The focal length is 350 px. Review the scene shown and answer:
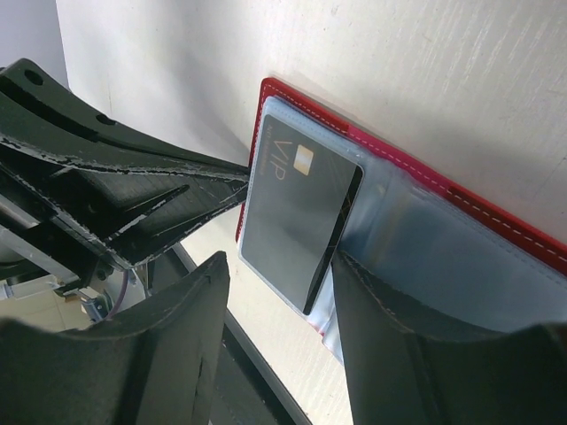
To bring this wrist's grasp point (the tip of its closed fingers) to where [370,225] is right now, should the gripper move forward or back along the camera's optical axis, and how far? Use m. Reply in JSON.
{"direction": "back", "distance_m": 0.022}

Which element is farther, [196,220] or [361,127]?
[196,220]

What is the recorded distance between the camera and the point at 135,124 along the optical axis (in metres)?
0.328

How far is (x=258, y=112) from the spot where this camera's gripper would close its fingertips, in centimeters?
7.4

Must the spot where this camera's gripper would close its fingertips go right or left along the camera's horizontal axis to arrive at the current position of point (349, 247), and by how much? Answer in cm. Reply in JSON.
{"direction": "right", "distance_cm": 2.7}

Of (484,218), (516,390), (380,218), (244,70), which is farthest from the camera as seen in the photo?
(244,70)

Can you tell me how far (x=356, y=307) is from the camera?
0.101 meters

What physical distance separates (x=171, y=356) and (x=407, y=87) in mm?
105

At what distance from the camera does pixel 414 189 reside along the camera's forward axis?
0.112 m

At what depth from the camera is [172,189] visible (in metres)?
0.173

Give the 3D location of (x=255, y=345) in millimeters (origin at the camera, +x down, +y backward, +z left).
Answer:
(92, -246, 21)

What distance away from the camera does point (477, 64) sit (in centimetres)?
9.6

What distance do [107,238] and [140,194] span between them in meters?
0.028

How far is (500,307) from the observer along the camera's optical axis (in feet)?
0.323

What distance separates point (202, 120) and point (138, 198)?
76mm

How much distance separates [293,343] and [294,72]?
0.489ft

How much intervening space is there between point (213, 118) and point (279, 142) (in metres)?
0.081

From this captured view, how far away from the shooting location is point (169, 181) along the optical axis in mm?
170

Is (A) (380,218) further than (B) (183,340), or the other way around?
(A) (380,218)

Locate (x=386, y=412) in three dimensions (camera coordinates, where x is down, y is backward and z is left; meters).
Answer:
(0.043, -0.076, -0.023)

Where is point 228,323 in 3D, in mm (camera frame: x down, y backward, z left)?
(85, -274, 45)

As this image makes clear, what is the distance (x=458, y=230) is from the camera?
103mm

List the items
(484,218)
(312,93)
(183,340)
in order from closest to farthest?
(183,340) < (484,218) < (312,93)

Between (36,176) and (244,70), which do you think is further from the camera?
(244,70)

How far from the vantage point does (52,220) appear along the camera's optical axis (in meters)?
0.161

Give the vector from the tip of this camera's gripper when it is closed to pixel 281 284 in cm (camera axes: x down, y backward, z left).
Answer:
(1.8, -3.2, 0.0)

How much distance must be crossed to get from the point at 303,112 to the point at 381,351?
104mm
